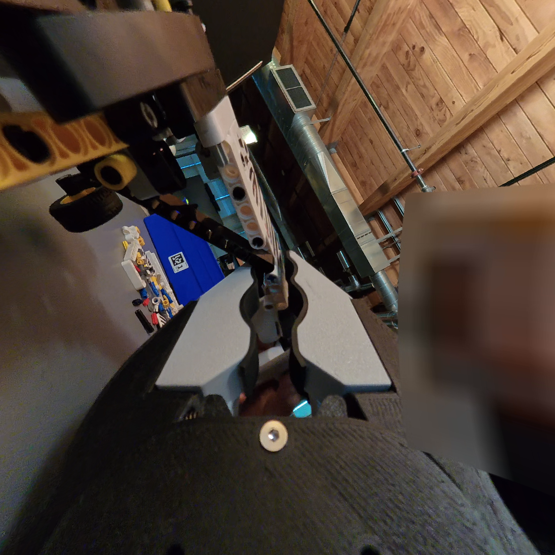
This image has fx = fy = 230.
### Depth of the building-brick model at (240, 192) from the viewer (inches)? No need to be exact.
4

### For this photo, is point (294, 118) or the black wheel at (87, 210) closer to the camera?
black wheel at (87, 210)

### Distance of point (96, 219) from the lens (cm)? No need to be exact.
12

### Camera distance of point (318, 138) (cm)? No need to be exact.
303

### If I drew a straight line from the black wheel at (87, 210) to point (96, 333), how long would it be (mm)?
66

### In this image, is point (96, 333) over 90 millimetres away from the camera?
Yes

